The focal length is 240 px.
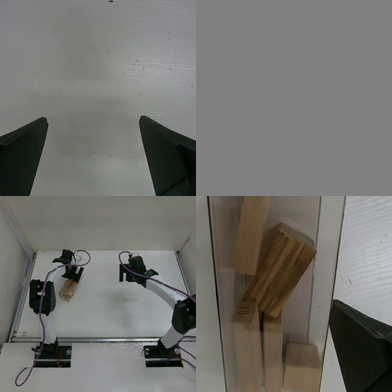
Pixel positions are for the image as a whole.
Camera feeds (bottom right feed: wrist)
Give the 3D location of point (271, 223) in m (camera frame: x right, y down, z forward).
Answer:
(-0.017, -0.053, 0.175)

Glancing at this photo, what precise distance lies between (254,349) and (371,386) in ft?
0.316

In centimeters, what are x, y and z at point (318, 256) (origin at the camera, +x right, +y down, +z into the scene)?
(1.9, -3.0, 18.9)

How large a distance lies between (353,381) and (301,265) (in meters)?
0.077

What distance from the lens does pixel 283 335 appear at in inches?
8.85

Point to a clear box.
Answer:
(330, 222)

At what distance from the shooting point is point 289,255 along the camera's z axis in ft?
0.509

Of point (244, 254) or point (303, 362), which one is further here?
point (303, 362)

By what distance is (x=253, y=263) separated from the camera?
14.8 centimetres

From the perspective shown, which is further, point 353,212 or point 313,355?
point 313,355

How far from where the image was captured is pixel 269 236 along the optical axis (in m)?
0.177

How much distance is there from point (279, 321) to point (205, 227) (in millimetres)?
93

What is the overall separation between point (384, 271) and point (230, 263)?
0.408 feet

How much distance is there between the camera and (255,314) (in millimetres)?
162

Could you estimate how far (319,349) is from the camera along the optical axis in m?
0.234

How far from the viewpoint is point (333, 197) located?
0.168 metres

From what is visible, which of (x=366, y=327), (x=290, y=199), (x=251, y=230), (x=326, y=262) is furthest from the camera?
(x=326, y=262)

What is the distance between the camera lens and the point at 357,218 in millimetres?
176
